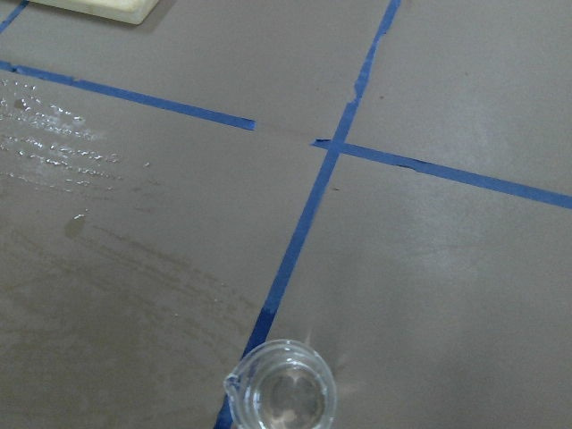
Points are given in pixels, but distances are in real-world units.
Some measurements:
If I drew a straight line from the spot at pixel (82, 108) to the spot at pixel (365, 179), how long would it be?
about 10 inches
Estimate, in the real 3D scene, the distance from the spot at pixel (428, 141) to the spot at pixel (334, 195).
about 3 inches
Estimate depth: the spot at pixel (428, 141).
about 13 inches
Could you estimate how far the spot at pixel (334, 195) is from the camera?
about 12 inches
